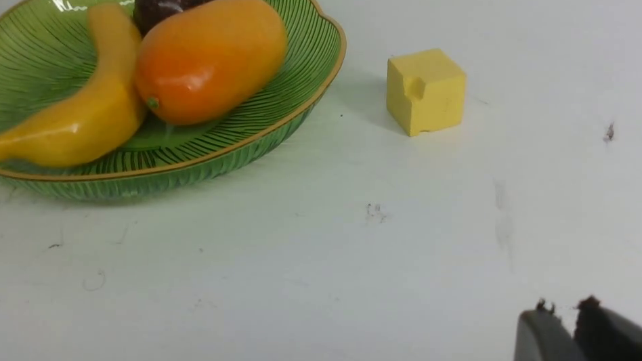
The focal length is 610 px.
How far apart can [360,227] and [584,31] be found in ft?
0.836

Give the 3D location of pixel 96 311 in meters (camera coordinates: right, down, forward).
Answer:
(-0.101, 0.059, 0.276)

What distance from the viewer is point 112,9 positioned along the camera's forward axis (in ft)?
1.363

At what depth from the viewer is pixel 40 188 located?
0.294 metres

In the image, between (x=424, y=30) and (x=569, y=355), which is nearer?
(x=569, y=355)

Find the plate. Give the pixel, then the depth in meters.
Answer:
(13, 67), 0.394 meters

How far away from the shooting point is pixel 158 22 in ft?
1.290

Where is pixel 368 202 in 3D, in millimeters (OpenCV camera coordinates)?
(25, 11, 323)

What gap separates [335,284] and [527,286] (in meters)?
0.086

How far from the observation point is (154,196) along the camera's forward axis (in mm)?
335

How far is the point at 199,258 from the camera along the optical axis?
0.298 meters

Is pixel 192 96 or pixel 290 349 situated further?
pixel 192 96

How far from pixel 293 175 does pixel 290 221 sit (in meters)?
0.037

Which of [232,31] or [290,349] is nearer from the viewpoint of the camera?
[290,349]

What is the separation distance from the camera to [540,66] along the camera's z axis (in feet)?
1.363

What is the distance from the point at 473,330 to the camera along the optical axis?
0.258 m

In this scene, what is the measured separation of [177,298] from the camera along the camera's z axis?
0.280 m

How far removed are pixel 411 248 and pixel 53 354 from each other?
16.7 cm
